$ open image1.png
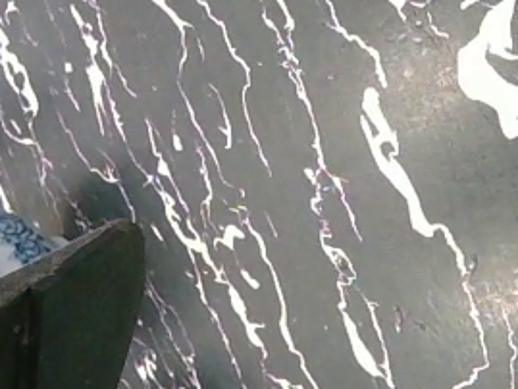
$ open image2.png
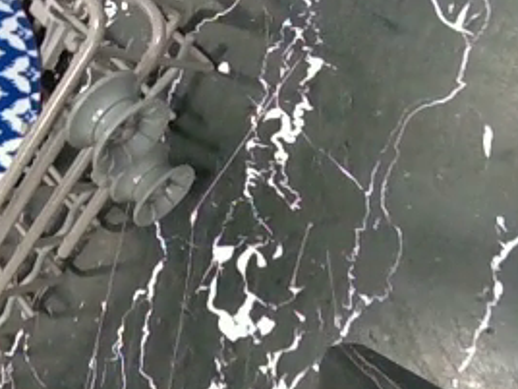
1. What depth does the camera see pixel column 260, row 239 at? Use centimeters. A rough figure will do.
About 31 centimetres from the camera.
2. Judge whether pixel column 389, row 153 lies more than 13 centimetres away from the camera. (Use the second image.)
Yes
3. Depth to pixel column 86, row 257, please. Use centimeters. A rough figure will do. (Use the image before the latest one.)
12 centimetres, roughly.
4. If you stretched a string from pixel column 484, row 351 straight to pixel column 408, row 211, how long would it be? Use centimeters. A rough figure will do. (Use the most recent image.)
That's roughly 6 centimetres.
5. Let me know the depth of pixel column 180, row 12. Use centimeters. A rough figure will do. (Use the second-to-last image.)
It's roughly 31 centimetres from the lens.
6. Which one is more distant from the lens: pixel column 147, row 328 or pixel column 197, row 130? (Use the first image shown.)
Pixel column 147, row 328.
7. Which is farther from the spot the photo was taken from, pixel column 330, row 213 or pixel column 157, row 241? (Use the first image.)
Looks like pixel column 157, row 241.
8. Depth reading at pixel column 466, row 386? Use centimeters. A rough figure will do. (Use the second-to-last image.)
Looks like 26 centimetres.
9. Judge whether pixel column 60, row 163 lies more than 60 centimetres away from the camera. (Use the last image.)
No
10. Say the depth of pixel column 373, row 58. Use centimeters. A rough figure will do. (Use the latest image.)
I'd estimate 28 centimetres.
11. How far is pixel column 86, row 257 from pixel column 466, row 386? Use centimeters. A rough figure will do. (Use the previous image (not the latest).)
Somewhere around 17 centimetres.
